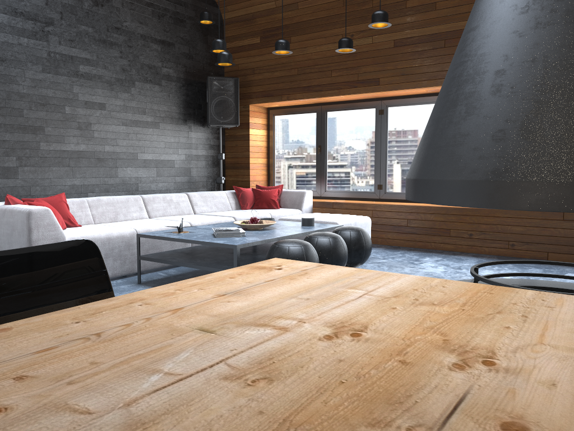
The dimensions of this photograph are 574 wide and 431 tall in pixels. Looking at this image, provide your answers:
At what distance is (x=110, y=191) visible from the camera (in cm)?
622

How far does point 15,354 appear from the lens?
0.67 metres

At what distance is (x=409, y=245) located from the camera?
6.25 m

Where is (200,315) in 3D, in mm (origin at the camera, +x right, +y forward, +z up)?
(-148, 850, -172)

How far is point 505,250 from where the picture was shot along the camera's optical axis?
5.61m

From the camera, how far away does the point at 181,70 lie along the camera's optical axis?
7.06 m

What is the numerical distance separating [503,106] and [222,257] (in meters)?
2.96

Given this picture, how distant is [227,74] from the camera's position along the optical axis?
7.76 meters

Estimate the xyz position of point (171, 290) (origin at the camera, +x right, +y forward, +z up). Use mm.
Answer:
(-237, 1024, -156)

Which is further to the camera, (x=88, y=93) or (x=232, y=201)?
(x=232, y=201)

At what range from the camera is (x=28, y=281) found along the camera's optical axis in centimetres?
96

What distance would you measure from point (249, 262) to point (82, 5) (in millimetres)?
3949

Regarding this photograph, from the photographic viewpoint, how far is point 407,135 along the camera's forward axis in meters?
6.66

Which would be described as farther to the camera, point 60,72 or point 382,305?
point 60,72

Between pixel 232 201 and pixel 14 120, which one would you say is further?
pixel 232 201

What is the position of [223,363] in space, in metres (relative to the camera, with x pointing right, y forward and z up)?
(-0.08, 0.64, -0.19)

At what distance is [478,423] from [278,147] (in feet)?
24.6

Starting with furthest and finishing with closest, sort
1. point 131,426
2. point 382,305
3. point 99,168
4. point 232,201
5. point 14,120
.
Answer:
point 232,201 → point 99,168 → point 14,120 → point 382,305 → point 131,426

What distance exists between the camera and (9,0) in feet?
16.8

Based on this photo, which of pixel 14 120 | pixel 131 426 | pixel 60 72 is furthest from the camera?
pixel 60 72

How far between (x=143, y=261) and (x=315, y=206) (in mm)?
3012

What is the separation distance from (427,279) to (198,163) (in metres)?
6.59

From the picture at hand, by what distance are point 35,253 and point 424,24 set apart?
589 centimetres
